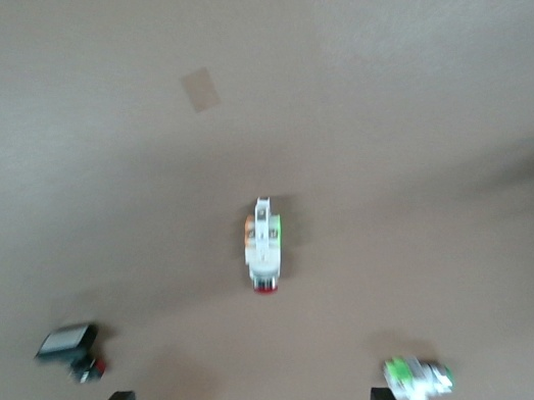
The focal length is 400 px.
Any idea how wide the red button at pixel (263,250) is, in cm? Probably around 3 cm.
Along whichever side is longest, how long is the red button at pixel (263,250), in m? I'd guess 0.08 m.
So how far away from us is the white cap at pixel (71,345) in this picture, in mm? Around 379 mm.
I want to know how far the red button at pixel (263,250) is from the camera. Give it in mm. It's 334 mm away.
